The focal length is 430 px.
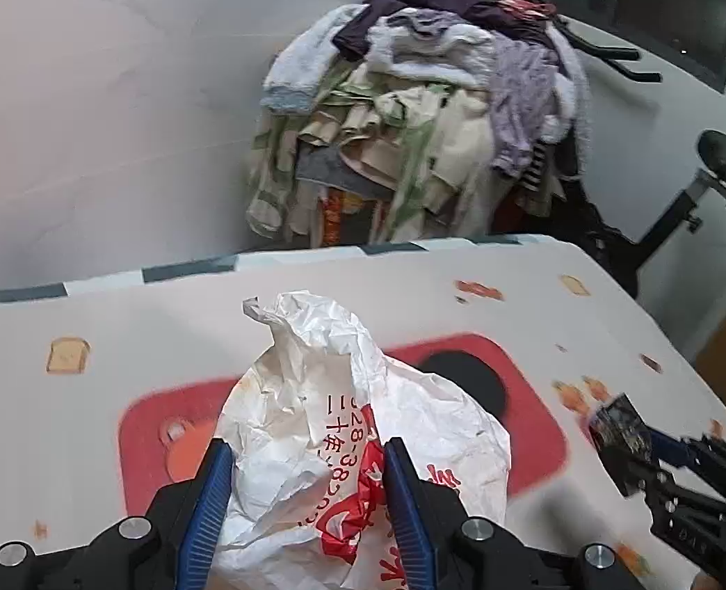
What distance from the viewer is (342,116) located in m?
0.854

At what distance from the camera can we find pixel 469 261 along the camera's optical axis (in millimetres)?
572

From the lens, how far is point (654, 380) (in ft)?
1.528

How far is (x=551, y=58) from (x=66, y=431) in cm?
101.9

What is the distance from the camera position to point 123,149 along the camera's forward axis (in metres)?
0.857

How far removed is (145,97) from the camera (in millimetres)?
821

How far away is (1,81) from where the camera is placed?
1.825 feet

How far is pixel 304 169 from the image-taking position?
94.8cm

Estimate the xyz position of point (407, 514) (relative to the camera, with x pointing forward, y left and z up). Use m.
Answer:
(0.085, -0.011, -0.047)

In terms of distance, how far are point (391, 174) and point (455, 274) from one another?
34.0cm

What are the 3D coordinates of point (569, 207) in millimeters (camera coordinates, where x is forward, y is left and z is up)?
(1167, -623, 270)

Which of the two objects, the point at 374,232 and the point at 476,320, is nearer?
the point at 476,320

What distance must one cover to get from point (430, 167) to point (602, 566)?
77.2cm

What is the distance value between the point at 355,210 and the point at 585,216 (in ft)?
2.151

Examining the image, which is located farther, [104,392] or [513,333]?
[513,333]

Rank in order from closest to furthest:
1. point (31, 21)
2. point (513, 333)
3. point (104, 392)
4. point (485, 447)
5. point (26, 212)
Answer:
point (485, 447)
point (104, 392)
point (513, 333)
point (31, 21)
point (26, 212)

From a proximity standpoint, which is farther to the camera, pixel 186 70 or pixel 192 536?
pixel 186 70

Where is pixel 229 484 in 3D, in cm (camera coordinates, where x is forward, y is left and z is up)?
(10.3, 3.5, -5.1)

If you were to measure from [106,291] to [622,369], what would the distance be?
61.0 centimetres

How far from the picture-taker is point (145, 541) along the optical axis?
0.061m

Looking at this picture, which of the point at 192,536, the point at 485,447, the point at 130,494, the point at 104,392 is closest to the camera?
the point at 192,536

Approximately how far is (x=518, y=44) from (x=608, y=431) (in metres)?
0.822

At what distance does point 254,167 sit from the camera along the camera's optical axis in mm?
1050
